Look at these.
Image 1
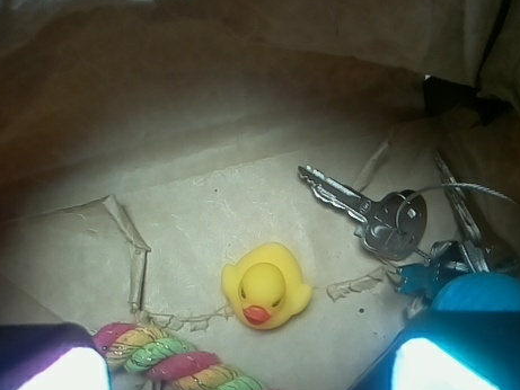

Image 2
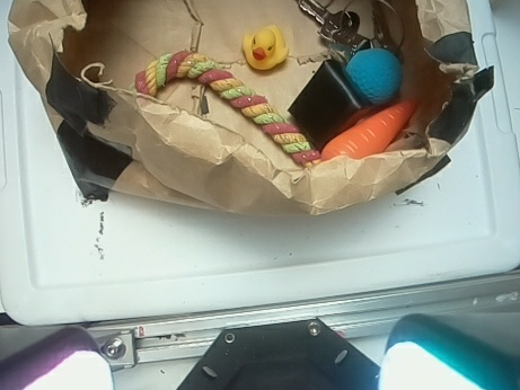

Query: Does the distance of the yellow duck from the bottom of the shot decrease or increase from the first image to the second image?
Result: increase
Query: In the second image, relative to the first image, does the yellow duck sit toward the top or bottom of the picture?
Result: top
